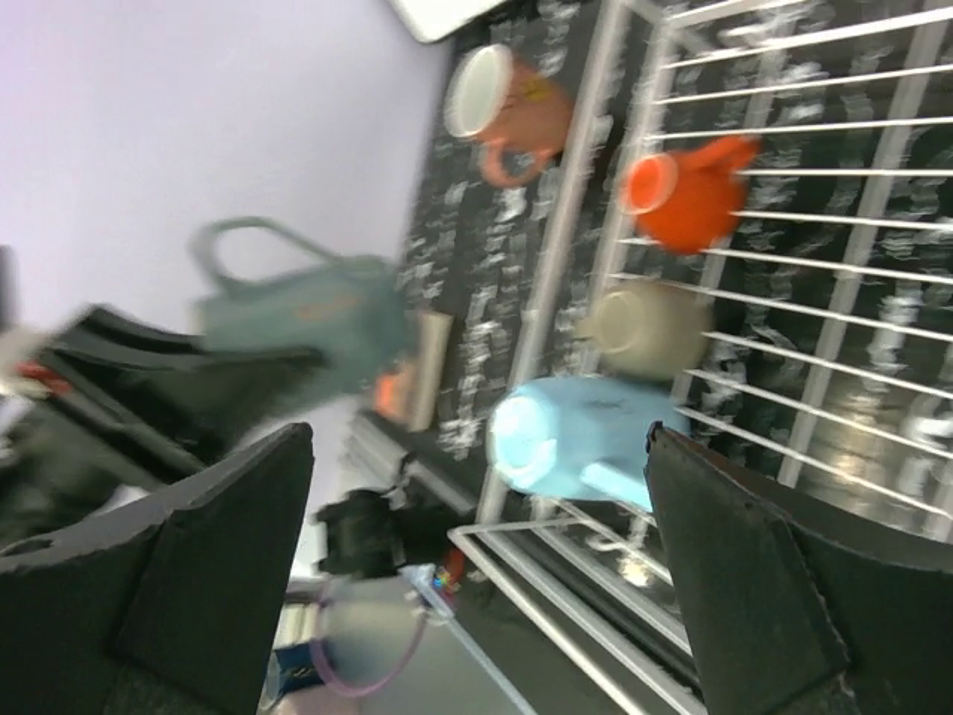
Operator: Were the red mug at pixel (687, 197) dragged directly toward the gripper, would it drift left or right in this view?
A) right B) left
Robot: B
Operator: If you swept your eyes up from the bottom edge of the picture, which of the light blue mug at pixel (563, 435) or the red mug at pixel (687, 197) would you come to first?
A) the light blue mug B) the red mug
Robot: A
